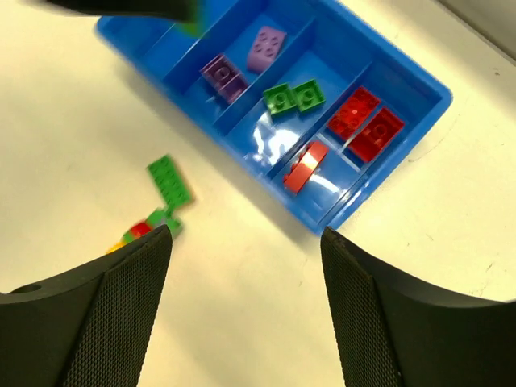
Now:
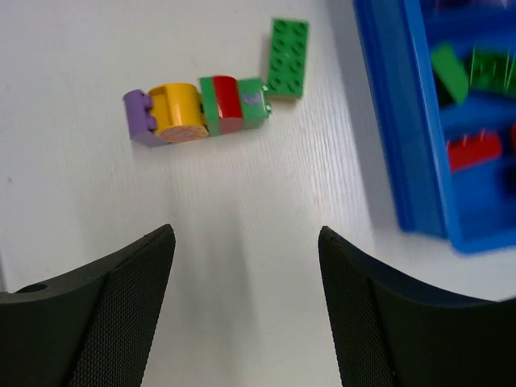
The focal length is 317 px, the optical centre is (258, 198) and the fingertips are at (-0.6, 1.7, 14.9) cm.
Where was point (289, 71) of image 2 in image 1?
[174, 189]
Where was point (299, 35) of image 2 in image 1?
[167, 165]
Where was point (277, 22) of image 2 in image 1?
[150, 168]
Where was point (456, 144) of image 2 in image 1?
[291, 172]
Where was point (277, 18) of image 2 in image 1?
[148, 165]
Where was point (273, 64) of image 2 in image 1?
[162, 193]
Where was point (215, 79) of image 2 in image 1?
[132, 229]
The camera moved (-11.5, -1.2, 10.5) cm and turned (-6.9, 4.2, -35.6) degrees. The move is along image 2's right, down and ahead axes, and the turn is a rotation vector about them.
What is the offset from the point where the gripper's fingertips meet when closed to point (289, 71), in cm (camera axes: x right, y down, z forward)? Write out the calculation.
In image 1: (174, 189)
Lens distortion: small
With the camera's turn undone = (174, 189) rotated by (6.9, -4.2, 35.6) degrees = (182, 96)
Shift in x = 182 - 289 = -107 px
Pixels from centre = 182 - 258 = -76 px
Depth = (focal length × move right - pixels from centre × move ahead) / shift = (317 × (-11.5) - (-76) × 10.5) / (-107) = (-3645.5 - (-798)) / (-107) = -2847.5 / (-107) = 26.6 cm
Right of the camera = (x - centre x) × depth / focal length = (289 - 258) × 26.6 / 317 = 2.6 cm
Down from the camera = (y - centre y) × depth / focal length = (71 - 198) × 26.6 / 317 = -10.7 cm
From the fingertips = (right, down, depth) - fingertips = (2.6, -10.7, 26.6) - (-0.6, 1.7, 14.9) = (3.2, -12.4, 11.7) cm
Between the fingers? no
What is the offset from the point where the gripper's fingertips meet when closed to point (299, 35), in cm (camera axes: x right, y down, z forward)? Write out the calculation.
In image 1: (167, 165)
Lens distortion: small
With the camera's turn undone = (167, 165) rotated by (6.9, -4.2, 35.6) degrees = (190, 70)
Shift in x = 190 - 299 = -109 px
Pixels from centre = 190 - 258 = -68 px
Depth = (focal length × move right - pixels from centre × move ahead) / shift = (317 × (-11.5) - (-68) × 10.5) / (-109) = (-3645.5 - (-714)) / (-109) = -2931.5 / (-109) = 26.9 cm
Right of the camera ≈ 3.6 cm
Down from the camera ≈ -13.9 cm
From the fingertips = (right, down, depth) - fingertips = (3.6, -13.9, 26.9) - (-0.6, 1.7, 14.9) = (4.2, -15.6, 12.0) cm
Between the fingers? no
